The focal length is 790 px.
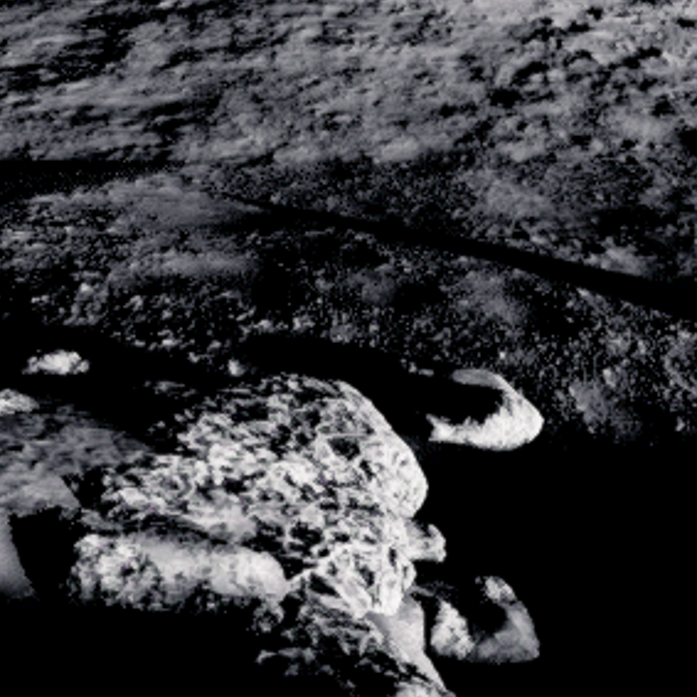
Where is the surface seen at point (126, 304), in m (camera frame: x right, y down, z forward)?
(-1.44, -0.27, 5.04)

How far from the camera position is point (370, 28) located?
15.7 m

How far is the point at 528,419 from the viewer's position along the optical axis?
4329 mm

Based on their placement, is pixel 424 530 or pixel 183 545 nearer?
pixel 183 545

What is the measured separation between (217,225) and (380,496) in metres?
4.65

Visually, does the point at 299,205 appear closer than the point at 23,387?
No

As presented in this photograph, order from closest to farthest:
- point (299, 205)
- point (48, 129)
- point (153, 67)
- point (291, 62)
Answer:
point (299, 205), point (48, 129), point (153, 67), point (291, 62)

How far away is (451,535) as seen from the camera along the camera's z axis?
3.34 m

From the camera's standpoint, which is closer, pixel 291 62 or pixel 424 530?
pixel 424 530

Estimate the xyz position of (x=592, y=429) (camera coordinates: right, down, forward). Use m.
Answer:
(1.43, 0.51, 4.77)

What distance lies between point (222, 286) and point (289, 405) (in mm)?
2586

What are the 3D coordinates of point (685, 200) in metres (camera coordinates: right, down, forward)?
(4.10, -1.75, 10.31)

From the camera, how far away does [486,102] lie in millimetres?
13177

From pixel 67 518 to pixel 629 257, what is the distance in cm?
713

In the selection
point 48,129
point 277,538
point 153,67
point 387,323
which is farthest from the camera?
point 153,67

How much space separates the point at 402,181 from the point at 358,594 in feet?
25.3

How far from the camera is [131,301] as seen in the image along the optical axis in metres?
5.09

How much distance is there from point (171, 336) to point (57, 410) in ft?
6.82

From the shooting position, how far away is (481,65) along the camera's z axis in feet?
49.1

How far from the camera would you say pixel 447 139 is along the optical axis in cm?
1142

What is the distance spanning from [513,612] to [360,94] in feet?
35.6

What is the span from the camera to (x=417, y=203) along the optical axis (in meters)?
8.74

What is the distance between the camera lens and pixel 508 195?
9.49 meters
